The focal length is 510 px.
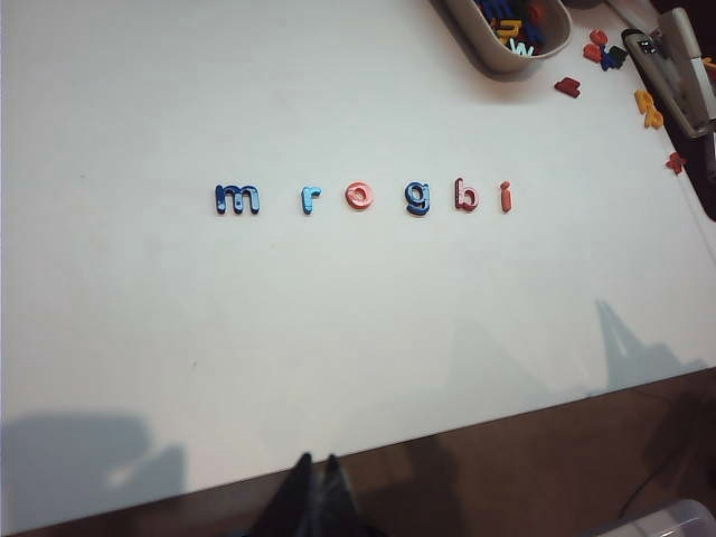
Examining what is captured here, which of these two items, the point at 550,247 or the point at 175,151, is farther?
the point at 550,247

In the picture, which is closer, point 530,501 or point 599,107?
point 599,107

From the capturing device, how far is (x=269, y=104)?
464 millimetres

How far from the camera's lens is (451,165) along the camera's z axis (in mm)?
509

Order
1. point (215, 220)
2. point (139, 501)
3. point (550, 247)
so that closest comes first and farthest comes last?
1. point (139, 501)
2. point (215, 220)
3. point (550, 247)

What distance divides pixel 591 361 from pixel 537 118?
0.275 metres

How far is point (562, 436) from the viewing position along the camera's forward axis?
1279 millimetres

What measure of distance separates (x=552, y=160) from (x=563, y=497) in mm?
977

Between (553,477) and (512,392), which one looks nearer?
(512,392)

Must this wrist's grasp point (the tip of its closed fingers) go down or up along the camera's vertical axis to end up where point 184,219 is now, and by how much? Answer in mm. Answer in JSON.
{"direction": "up", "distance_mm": 77}

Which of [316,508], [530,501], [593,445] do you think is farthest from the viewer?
[593,445]

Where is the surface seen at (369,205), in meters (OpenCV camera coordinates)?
(0.002, -0.059, 0.460)

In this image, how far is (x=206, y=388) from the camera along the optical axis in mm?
362

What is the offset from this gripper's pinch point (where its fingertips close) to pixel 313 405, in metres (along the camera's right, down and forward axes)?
(-0.031, 0.064, 0.287)

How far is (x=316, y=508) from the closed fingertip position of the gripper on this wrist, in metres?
0.007

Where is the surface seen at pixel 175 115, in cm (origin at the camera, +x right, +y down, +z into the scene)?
(-16.2, -13.0, 42.9)

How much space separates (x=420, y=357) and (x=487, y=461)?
2.914 ft

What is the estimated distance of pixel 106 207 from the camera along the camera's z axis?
38.4 centimetres

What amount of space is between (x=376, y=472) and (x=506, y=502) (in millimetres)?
321

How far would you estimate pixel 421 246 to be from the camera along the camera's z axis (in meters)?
0.463

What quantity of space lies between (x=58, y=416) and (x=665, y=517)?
50.0cm

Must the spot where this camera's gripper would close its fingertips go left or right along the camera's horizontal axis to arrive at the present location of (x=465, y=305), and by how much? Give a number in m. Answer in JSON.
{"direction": "right", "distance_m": 0.098}

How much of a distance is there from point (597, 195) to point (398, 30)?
28.2cm

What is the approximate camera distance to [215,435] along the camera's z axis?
0.353 m

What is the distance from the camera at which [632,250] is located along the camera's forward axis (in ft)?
1.799

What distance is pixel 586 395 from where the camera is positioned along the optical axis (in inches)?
18.29

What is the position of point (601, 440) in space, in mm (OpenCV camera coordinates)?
(601, 438, 1312)
